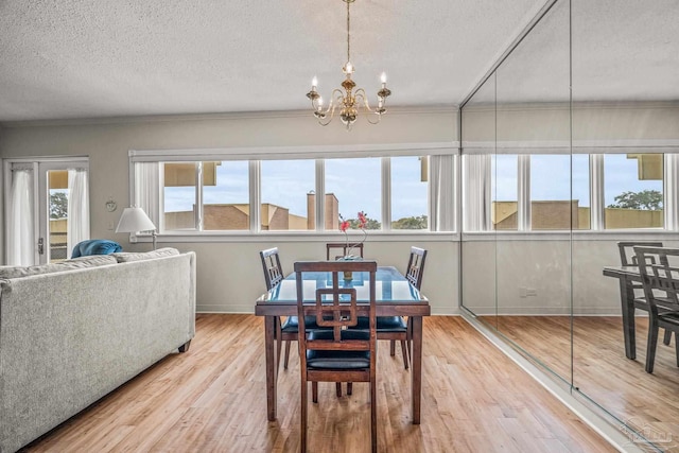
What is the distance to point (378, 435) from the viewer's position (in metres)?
1.94

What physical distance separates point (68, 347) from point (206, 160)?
3.19 metres

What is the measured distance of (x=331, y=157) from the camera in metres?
4.59

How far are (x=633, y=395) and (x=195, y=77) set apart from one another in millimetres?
4098

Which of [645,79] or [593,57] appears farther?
[593,57]

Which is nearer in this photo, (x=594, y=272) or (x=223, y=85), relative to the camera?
(x=594, y=272)

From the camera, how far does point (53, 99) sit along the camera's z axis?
414cm

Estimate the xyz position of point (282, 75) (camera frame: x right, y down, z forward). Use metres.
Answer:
(-0.56, -1.49, 3.57)

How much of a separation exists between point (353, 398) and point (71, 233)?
4781 mm

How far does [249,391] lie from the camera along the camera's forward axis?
246cm

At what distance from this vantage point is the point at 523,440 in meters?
1.88

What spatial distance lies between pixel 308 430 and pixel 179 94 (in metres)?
3.69

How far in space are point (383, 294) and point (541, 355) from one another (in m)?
1.42

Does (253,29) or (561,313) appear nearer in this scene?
(561,313)

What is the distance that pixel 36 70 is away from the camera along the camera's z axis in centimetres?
338

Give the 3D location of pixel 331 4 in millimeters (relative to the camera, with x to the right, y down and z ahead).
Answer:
(-53, -1477, 2408)

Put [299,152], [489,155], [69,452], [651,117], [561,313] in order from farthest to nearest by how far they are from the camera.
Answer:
[299,152] > [489,155] > [561,313] > [69,452] > [651,117]

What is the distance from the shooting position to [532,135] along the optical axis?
105 inches

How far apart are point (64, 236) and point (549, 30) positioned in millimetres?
6093

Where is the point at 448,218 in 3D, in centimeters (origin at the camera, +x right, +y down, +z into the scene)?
(135, -11, 448)

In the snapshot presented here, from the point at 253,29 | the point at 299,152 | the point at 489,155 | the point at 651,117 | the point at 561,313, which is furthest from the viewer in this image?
the point at 299,152

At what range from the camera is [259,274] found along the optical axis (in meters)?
4.67

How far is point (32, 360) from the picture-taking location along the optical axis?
1765 millimetres
